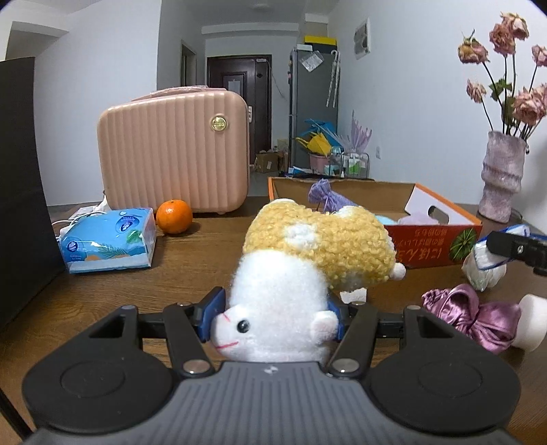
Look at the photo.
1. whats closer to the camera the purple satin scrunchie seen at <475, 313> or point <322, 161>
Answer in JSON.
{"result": "purple satin scrunchie seen at <475, 313>"}
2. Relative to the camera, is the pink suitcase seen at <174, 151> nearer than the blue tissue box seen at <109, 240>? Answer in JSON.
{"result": false}
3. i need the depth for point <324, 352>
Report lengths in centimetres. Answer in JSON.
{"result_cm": 10.6}
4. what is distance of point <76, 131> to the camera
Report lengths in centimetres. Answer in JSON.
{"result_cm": 219.4}
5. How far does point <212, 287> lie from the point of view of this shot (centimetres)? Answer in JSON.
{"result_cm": 29.1}
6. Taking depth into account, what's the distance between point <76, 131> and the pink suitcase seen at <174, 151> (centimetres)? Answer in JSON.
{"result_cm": 295.1}
